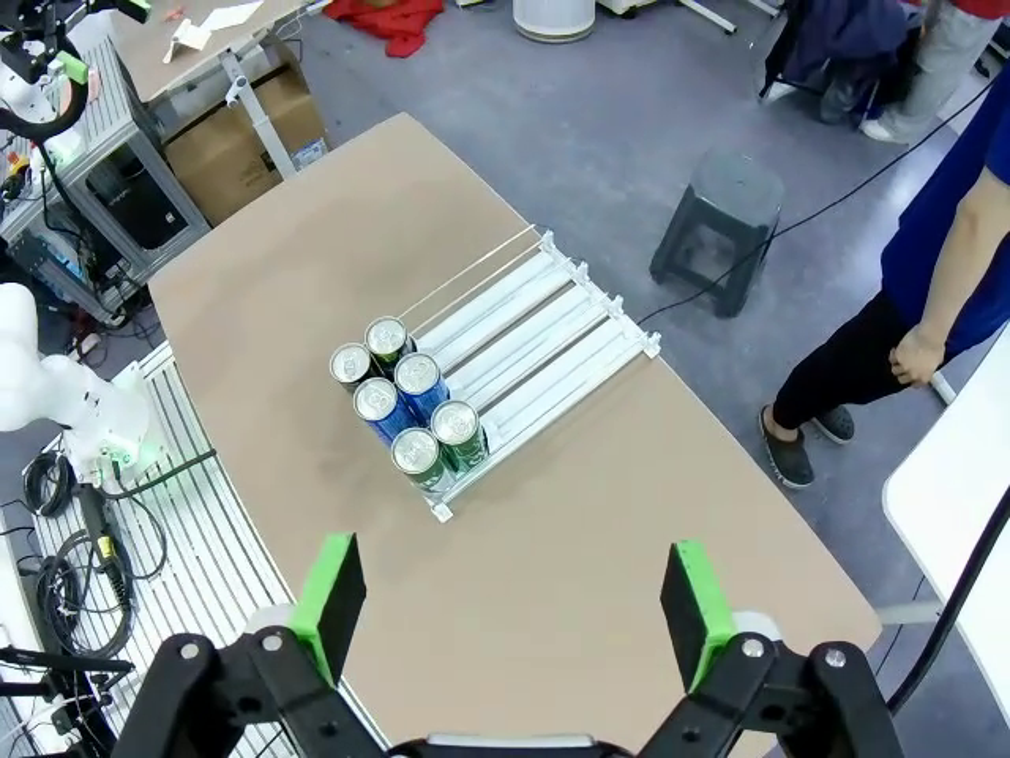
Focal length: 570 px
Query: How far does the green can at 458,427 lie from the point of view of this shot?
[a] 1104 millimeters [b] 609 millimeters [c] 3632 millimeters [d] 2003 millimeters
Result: b
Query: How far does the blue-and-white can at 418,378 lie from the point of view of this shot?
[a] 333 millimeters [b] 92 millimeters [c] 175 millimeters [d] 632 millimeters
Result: d
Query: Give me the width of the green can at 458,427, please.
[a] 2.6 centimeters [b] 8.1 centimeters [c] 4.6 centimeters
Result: c
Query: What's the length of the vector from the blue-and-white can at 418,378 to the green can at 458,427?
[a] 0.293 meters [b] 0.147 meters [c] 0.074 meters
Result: c
